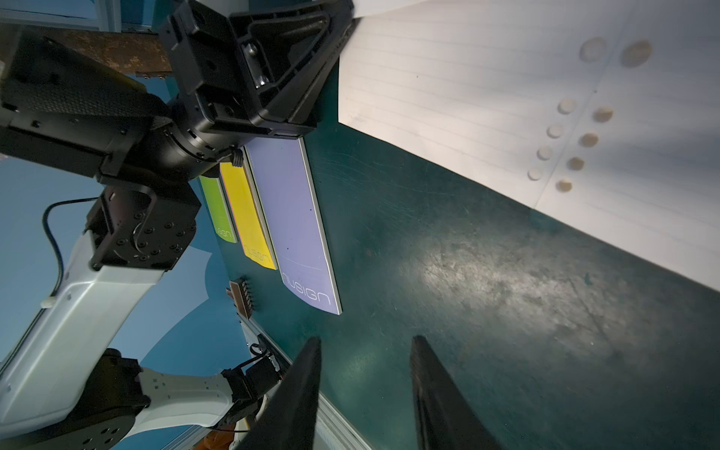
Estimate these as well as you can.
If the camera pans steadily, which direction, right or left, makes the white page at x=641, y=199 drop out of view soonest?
left

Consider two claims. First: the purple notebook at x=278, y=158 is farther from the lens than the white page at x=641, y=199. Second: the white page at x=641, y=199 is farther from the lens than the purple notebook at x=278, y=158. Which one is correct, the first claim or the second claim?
the first claim

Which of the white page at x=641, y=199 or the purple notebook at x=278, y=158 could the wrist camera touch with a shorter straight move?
the white page

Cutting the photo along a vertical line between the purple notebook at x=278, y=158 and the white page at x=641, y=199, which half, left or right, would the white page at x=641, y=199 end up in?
right

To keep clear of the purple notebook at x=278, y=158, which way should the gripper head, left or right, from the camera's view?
right

